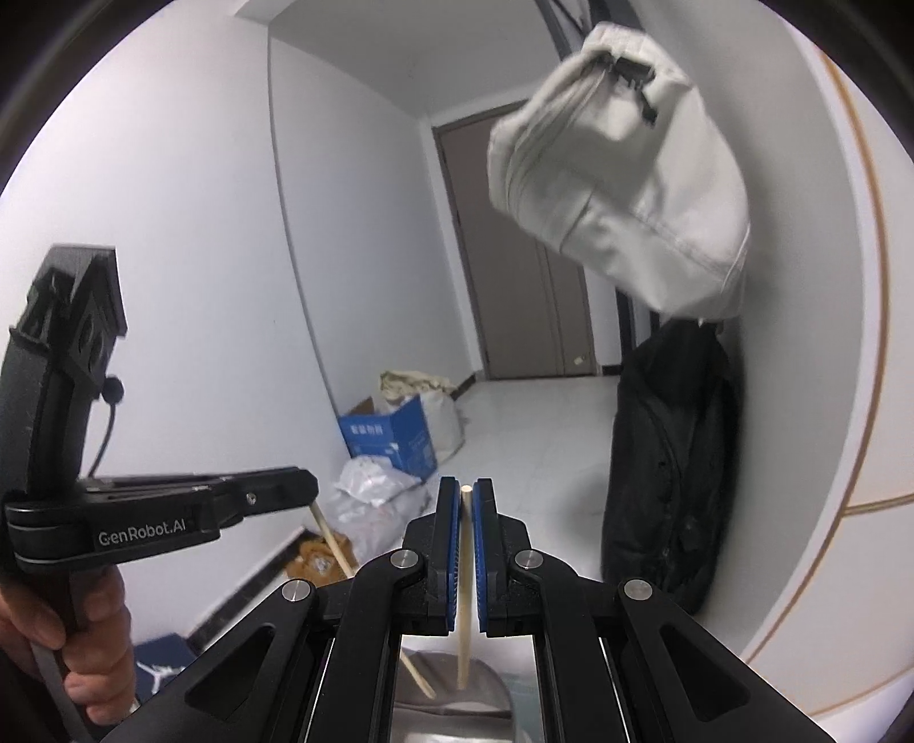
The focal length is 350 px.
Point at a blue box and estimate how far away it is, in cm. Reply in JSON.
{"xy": [398, 437], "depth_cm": 135.3}
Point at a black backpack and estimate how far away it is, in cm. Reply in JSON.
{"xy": [674, 429], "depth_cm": 29.5}
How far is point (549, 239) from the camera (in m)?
0.258
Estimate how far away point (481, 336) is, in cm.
257.4
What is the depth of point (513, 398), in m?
2.257
